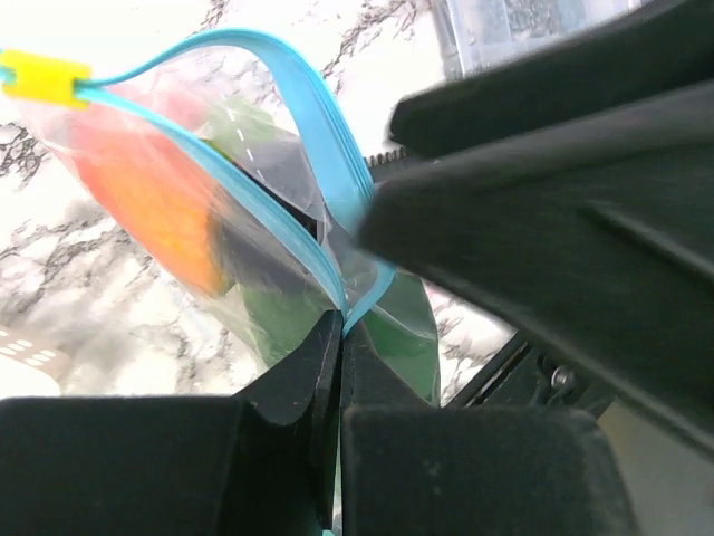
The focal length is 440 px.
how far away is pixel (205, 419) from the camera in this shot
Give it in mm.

The estimated depth of pixel (205, 419) from the camera is 33 mm.

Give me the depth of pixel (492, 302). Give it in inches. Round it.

From the viewpoint of this photo, pixel (492, 302) is 3 in away.

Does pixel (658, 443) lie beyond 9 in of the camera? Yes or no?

Yes

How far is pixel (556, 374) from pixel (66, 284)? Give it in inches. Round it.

The real-world distance between pixel (556, 374) and pixel (66, 284) is approximately 18 in.

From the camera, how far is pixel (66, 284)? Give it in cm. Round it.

Pixel (66, 284) has a depth from the camera of 31 cm.

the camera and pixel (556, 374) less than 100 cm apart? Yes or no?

Yes

